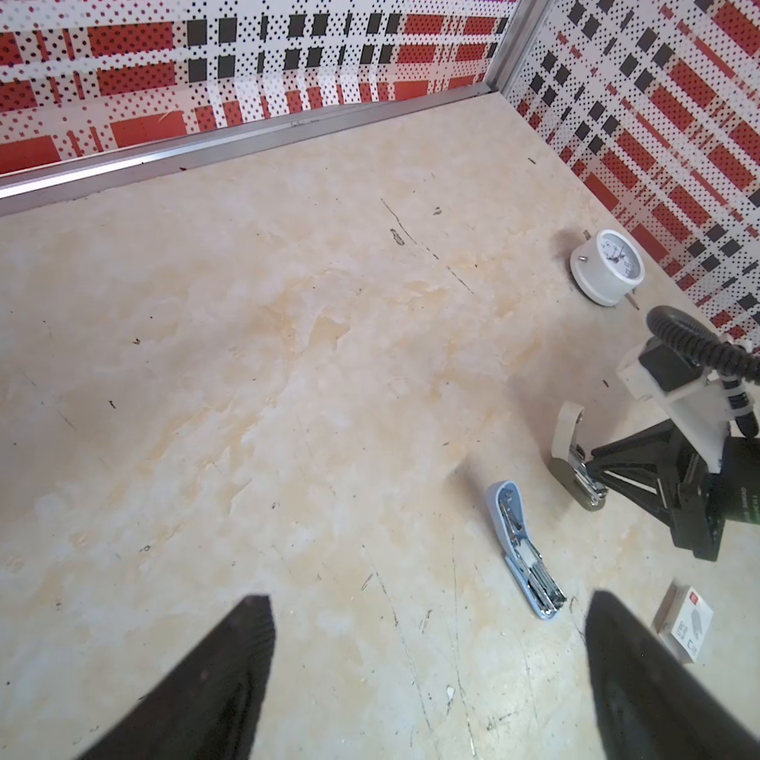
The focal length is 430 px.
Relative to the grey-beige stapler, is a rightward gripper move in the camera view a move away from or toward it?
=> Toward.
Should a planner that only sees the right half of the picture be able to grasp the grey-beige stapler?
=> Yes.
